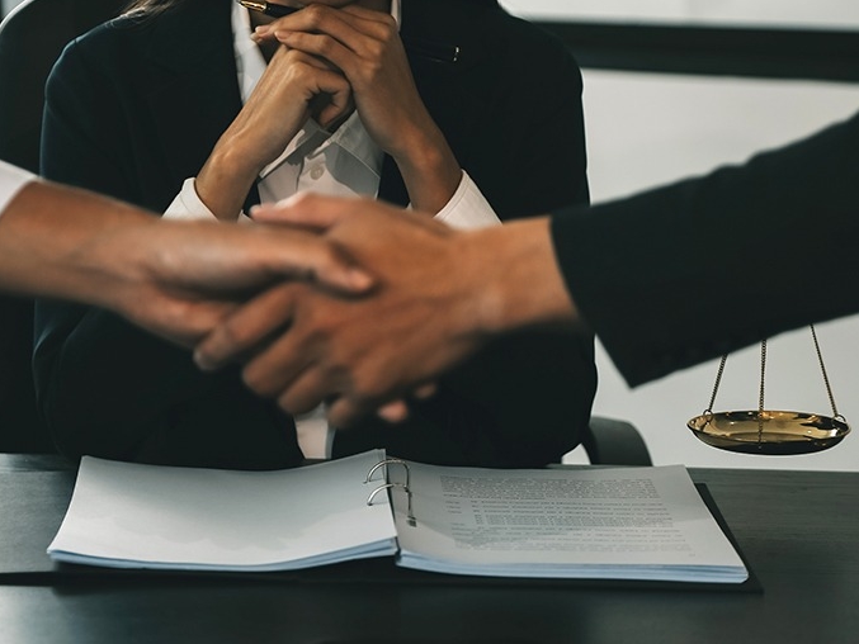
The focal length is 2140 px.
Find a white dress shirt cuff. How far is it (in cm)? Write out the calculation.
Pixel: (192, 206)
Opposite edges: (173, 200), (249, 221)
Size in pixels = √((249 − 173)² + (221 − 200)²) = 79 px
Actual size ≈ 6.1 cm
Distance = focal length × actual size ÷ size in pixels = 2140 × 6.1 ÷ 79 = 165.2 cm
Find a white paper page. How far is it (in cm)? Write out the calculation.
Pixel: (221, 515)
Opposite edges: (64, 520), (388, 512)
Size in pixels = √((388 − 64)² + (520 − 512)²) = 324 px
Actual size ≈ 20.9 cm
Distance = focal length × actual size ÷ size in pixels = 2140 × 20.9 ÷ 324 = 138.0 cm
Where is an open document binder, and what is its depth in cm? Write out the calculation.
Pixel: (399, 521)
Opposite edges: (69, 511), (718, 526)
Size in pixels = √((718 − 69)² + (526 − 511)²) = 649 px
Actual size ≈ 41.8 cm
Distance = focal length × actual size ÷ size in pixels = 2140 × 41.8 ÷ 649 = 137.8 cm
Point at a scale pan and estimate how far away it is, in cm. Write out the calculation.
Pixel: (768, 431)
Opposite edges: (689, 429), (846, 434)
Size in pixels = √((846 − 689)² + (434 − 429)²) = 157 px
Actual size ≈ 11.5 cm
Distance = focal length × actual size ÷ size in pixels = 2140 × 11.5 ÷ 157 = 156.8 cm
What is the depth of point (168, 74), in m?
1.744
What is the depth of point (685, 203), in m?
1.336
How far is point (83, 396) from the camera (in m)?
1.609
